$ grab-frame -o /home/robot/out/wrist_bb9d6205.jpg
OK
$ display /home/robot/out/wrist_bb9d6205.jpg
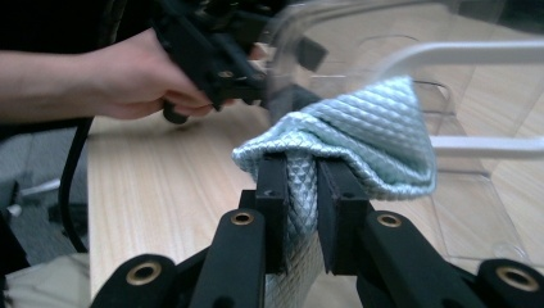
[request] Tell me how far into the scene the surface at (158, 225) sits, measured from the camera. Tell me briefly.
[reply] I'd estimate 19.9 centimetres.
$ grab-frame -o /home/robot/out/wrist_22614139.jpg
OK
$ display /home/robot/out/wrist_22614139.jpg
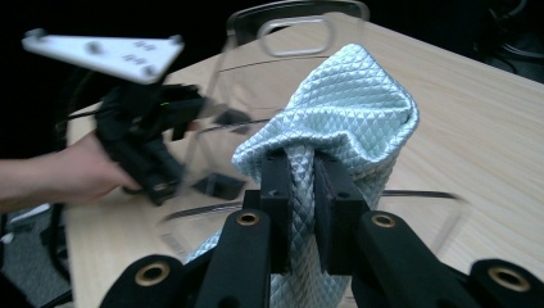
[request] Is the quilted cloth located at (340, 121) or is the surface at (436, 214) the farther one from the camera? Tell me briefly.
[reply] I think the surface at (436, 214).
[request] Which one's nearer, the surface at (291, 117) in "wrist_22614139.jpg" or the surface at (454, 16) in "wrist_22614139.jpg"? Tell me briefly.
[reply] The closer one is the surface at (291, 117) in "wrist_22614139.jpg".
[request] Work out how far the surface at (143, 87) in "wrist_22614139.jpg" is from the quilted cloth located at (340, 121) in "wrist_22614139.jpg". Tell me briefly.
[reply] Approximately 16.2 centimetres.
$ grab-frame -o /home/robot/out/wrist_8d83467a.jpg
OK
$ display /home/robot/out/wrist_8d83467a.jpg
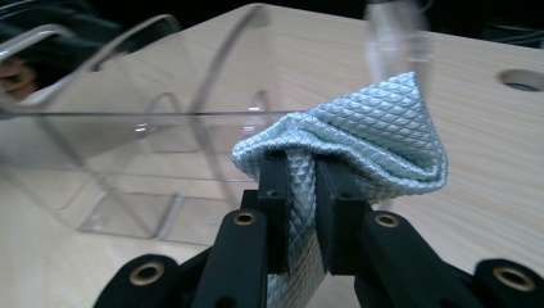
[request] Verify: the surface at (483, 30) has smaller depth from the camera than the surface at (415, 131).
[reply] no
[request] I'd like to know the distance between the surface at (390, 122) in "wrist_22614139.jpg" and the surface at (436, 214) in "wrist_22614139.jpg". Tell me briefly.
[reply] About 22.1 centimetres apart.
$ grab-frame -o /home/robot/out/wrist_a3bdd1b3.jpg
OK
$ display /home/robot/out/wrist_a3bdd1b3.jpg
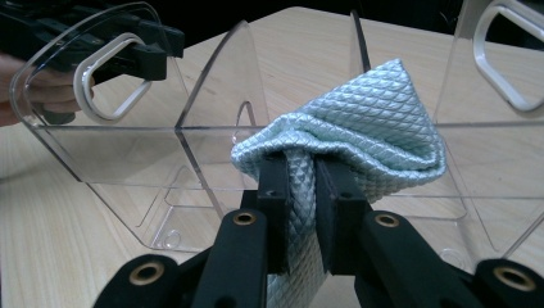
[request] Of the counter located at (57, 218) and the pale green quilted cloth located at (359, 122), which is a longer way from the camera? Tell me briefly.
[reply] The counter, it's more distant.
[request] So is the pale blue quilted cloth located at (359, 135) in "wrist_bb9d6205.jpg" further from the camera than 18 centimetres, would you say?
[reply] no
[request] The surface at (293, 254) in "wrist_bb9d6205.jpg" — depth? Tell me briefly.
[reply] Estimated at 8.5 centimetres.
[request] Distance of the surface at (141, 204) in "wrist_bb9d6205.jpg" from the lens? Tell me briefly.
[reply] Looks like 21.4 centimetres.
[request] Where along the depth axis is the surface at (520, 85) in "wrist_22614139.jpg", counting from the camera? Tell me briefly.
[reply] Close to 38.6 centimetres.
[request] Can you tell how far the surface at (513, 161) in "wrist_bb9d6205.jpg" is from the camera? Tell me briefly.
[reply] The depth is 22.5 centimetres.
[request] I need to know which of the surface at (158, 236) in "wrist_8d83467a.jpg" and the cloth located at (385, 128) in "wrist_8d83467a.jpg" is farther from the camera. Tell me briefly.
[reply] It would be the surface at (158, 236) in "wrist_8d83467a.jpg".
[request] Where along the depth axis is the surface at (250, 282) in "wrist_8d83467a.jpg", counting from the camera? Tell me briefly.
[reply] 4.8 centimetres or so.
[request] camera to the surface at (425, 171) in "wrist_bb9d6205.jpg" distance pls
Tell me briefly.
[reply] Roughly 9.6 centimetres from the viewpoint.
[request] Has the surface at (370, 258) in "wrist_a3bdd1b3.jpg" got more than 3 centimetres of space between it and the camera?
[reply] yes
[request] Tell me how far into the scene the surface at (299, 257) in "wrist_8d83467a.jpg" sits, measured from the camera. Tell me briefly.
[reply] 8.6 centimetres or so.
